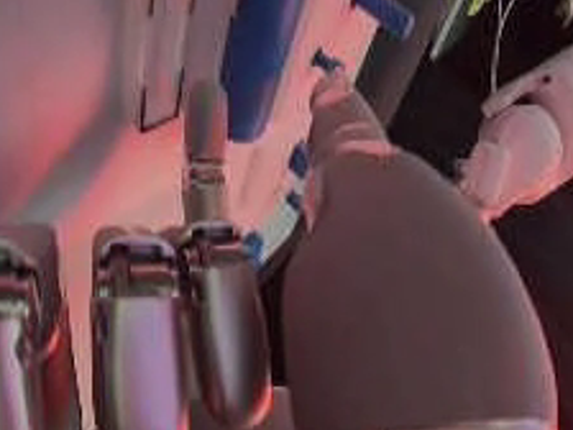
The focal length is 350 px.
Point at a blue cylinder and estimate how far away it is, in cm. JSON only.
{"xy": [272, 1], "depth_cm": 11.8}
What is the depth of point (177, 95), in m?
0.131
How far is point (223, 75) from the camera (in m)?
0.139
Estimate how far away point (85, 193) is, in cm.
13.2
